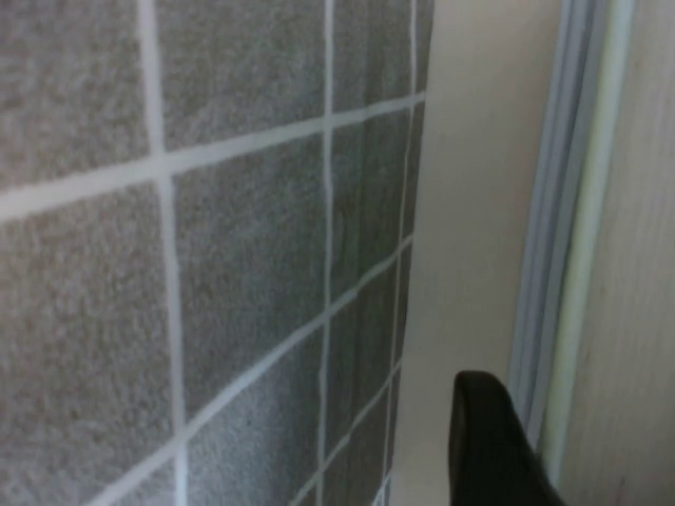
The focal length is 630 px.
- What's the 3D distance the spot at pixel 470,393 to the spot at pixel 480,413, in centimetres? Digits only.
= 0.7
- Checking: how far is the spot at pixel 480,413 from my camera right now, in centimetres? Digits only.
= 9.4
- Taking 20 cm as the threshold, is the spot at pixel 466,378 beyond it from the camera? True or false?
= false
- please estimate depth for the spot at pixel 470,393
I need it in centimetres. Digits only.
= 10.1
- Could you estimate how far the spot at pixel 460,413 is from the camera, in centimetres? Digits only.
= 9.7
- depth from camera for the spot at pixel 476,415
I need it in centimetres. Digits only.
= 9.3
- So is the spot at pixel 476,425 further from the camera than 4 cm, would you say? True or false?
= true
